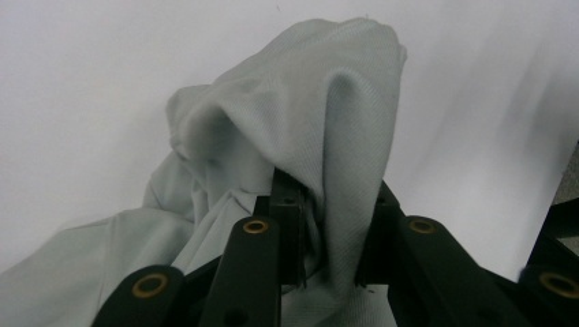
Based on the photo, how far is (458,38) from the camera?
0.853 ft

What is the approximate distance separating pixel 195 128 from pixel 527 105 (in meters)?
0.275

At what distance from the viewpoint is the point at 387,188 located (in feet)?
0.292

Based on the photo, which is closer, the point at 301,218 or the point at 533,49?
the point at 301,218

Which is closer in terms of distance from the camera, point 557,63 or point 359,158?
point 359,158

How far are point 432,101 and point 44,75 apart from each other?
0.303 meters

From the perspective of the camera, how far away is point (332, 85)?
0.264 ft

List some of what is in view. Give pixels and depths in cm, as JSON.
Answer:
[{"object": "fabric", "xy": [307, 157], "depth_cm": 8.5}]

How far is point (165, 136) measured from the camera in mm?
217

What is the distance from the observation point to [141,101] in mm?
222

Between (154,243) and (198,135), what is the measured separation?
0.297 feet

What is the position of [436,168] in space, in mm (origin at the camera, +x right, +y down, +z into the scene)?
(116, 4, 231)

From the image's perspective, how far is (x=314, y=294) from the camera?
0.091m

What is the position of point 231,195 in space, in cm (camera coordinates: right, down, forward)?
(-3.2, 1.8, 16.5)

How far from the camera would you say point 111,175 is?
0.683 ft

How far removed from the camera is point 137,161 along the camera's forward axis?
0.695ft

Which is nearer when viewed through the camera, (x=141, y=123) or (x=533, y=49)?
(x=141, y=123)

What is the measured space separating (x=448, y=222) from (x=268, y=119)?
7.48 inches
